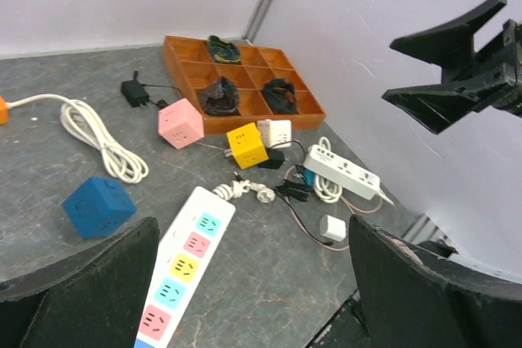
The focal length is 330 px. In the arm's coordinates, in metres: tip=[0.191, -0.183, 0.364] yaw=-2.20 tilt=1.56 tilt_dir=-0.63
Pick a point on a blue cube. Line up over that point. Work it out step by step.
Blue cube: pixel (100, 207)
Spot straight below the gripper: below the picture
Offset right in the picture: about -0.097 m
Offset up in the picture: about 0.163 m
Picture right, in the arm's axes = (cos(yaw), sin(yaw)) = (cos(-2.20), sin(-2.20)) = (-0.589, -0.808)
Picture up, in the arm's axes = (-sin(yaw), cos(yaw)) = (0.808, -0.589)
Move = offset right * picture right + offset up * picture up = -0.097 * (-0.589, -0.808) + 0.163 * (0.808, -0.589) = (0.189, -0.018) m
Target = tip + move = (0.191, -0.183) + (0.189, -0.018) = (0.380, -0.201) m
Distance to move = sqrt(0.189^2 + (-0.018)^2) = 0.190 m
Lined up before the move (within 0.02 m)? 0.190 >= 0.02, so no
